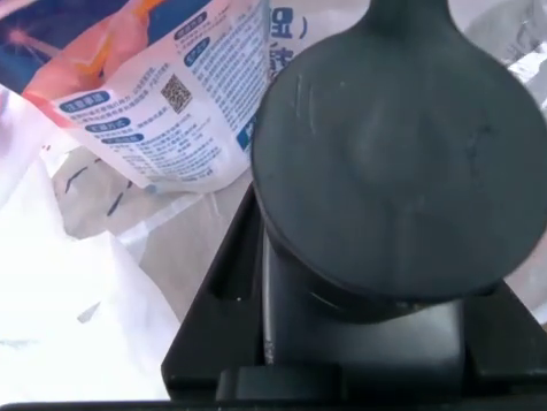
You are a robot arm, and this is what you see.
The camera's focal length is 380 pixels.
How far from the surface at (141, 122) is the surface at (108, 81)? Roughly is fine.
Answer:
1 inch
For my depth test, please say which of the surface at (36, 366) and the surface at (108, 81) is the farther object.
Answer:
the surface at (36, 366)
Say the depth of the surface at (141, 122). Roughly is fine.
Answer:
7 inches
